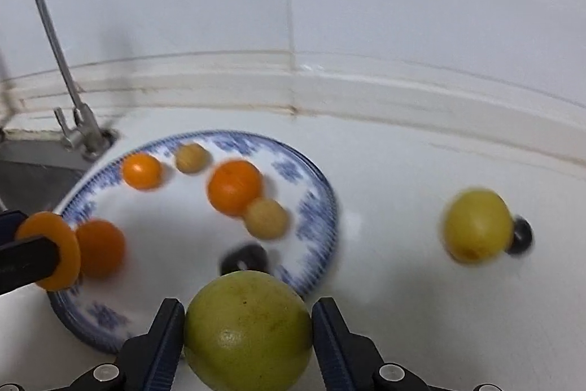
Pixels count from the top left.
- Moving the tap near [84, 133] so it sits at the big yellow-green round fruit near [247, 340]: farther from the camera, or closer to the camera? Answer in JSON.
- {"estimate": "closer"}
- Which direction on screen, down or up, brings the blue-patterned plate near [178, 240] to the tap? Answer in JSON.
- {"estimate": "up"}
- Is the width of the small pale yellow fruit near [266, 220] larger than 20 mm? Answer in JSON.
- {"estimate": true}
